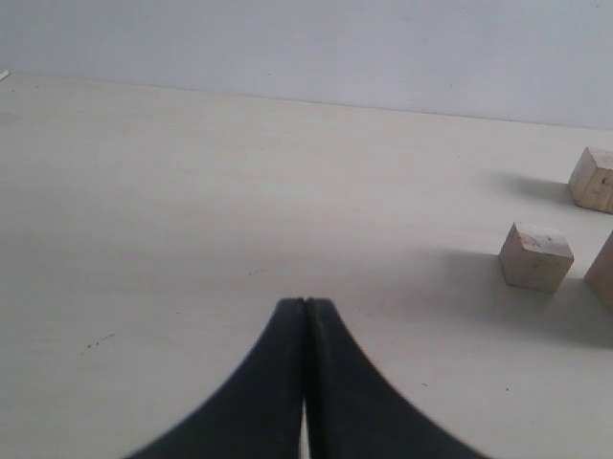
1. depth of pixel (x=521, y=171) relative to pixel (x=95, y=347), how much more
0.257m
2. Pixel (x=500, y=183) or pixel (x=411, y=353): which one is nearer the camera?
pixel (x=411, y=353)
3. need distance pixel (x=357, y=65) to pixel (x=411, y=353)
0.438m
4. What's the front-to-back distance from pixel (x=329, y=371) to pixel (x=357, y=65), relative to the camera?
0.569m
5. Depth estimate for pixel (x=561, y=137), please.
0.664m
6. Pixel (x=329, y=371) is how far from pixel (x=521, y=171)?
0.555m
